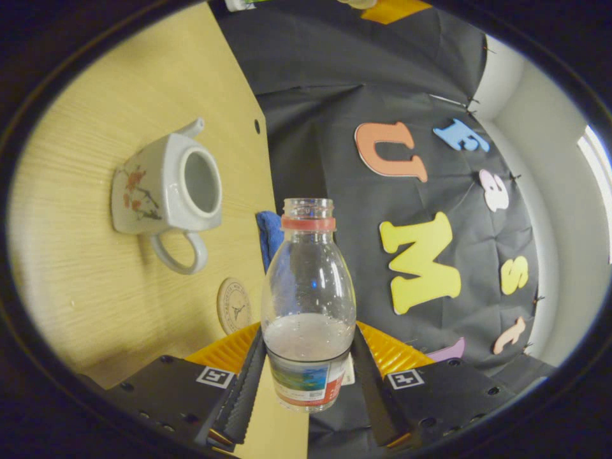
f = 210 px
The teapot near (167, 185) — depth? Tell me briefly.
The camera is 7.4cm from the teapot near (167, 185).
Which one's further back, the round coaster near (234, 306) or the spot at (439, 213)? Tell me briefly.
The spot at (439, 213).
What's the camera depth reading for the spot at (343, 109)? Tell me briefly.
Around 84.2cm.
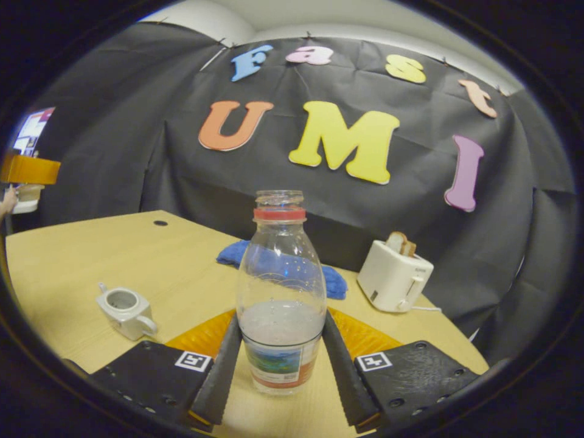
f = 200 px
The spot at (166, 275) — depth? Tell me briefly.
The camera is 34.6cm from the spot at (166, 275).
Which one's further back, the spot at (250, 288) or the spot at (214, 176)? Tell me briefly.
The spot at (214, 176).
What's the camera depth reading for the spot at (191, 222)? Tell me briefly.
Around 81.6cm.
